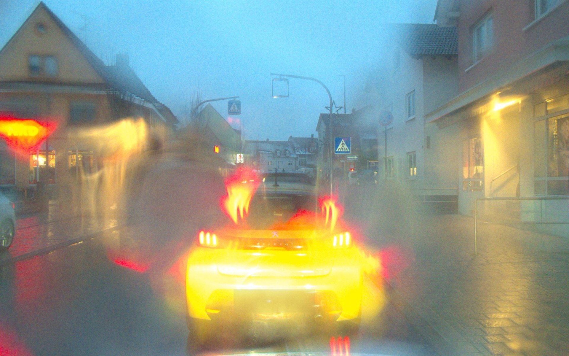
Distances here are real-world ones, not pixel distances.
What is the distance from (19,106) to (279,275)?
3497 cm

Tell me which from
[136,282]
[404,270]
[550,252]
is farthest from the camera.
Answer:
[550,252]

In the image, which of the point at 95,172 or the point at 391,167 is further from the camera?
the point at 95,172

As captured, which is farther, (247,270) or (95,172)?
(95,172)

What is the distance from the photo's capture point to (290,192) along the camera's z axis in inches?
183

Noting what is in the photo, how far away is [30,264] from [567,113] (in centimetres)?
1108

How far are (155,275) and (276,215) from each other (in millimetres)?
3483

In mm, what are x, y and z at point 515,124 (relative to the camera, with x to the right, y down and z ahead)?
(6545, -1407, 13830)

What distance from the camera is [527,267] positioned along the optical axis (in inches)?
291

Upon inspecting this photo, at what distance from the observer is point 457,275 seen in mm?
7151

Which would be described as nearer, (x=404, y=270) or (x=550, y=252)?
(x=404, y=270)

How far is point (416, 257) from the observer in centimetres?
872

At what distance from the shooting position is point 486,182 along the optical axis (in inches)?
548

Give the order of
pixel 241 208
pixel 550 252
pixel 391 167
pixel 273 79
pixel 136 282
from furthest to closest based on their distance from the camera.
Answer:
pixel 391 167 > pixel 273 79 > pixel 550 252 > pixel 136 282 > pixel 241 208

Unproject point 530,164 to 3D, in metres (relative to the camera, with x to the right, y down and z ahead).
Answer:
(5.80, -0.24, 11.51)

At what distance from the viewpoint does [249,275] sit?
422 centimetres

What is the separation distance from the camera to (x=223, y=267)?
4.26 metres

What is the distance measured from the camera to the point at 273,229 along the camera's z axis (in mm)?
4281

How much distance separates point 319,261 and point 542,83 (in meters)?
7.70

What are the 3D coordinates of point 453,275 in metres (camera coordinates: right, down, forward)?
(2.46, 1.42, 7.15)

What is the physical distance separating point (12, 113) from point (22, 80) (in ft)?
19.7

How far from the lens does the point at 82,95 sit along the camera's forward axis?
33.9 metres

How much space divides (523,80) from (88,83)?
101ft
